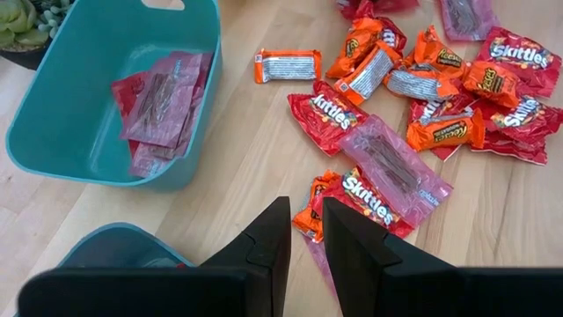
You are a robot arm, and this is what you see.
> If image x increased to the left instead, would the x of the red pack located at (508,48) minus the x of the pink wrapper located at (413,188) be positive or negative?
Negative
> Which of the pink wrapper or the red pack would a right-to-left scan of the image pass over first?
The red pack
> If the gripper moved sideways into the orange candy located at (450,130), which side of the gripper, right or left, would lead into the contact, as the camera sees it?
Right
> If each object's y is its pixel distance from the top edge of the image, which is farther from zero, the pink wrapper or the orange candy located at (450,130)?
The pink wrapper
